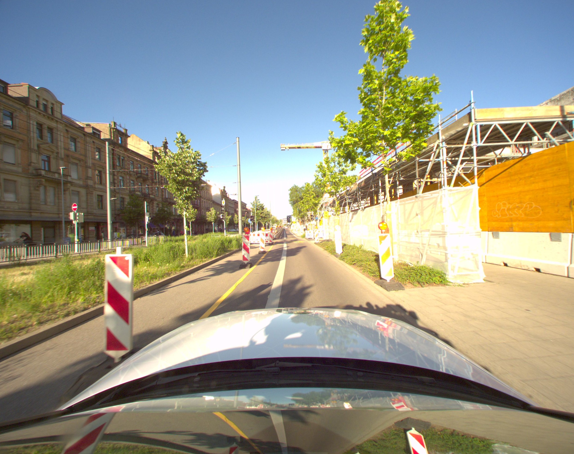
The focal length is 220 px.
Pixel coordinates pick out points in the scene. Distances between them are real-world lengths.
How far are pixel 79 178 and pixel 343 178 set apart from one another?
37876mm

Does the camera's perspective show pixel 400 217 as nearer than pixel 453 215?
No

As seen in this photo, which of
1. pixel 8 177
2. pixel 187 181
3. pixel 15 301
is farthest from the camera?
pixel 8 177

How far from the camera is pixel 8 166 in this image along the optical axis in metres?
23.6

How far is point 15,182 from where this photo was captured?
24.4m

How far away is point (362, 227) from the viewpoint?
11.7 metres

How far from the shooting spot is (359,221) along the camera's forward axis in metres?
11.5

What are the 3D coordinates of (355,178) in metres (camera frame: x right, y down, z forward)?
(4.84, -3.41, 15.19)

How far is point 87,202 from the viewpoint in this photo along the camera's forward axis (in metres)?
32.5

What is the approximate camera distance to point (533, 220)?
5.50m

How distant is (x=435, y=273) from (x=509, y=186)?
3.66 m

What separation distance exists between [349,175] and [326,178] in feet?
5.17

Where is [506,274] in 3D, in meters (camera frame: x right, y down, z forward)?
(5.44, 1.17, 5.25)

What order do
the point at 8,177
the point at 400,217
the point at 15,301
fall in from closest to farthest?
1. the point at 15,301
2. the point at 400,217
3. the point at 8,177

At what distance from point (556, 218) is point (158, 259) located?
11905 millimetres

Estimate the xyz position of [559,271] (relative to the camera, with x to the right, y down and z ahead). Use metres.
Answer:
(6.35, 1.02, 4.90)

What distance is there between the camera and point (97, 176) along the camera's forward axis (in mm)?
34912

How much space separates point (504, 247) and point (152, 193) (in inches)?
2203

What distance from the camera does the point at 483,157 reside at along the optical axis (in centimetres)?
616

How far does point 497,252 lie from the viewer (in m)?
6.46

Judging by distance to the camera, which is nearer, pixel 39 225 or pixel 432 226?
pixel 432 226

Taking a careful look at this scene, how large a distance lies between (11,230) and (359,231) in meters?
35.8

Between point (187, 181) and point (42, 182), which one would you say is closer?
point (187, 181)
